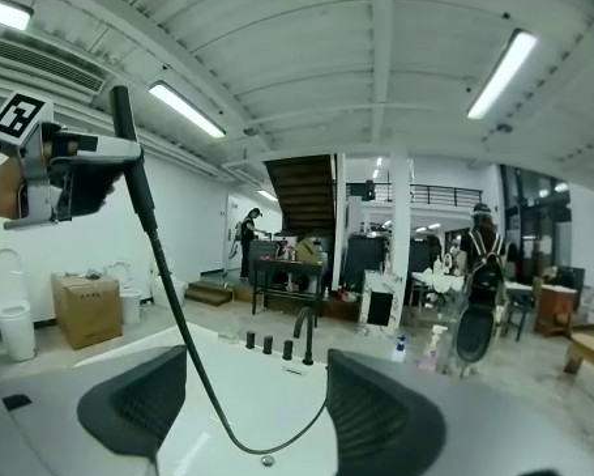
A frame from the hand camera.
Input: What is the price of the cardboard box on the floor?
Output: The price of the cardboard box cannot be determined from the photo.
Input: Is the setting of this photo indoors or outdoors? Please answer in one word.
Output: Indoors.
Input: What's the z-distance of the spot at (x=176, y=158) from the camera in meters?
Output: ~2.91 m
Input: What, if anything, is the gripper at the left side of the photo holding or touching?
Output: The gripper is holding a black, wand-like handle attached to a thin, flexible hose.
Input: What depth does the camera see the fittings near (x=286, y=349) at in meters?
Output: ~0.82 m
